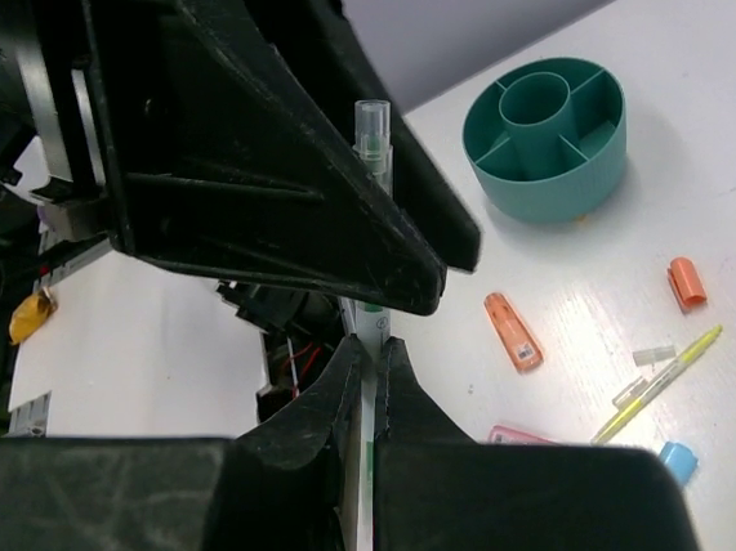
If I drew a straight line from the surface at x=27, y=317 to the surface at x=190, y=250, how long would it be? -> 0.87 metres
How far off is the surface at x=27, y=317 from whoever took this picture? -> 0.84 metres
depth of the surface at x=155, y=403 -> 0.66 metres
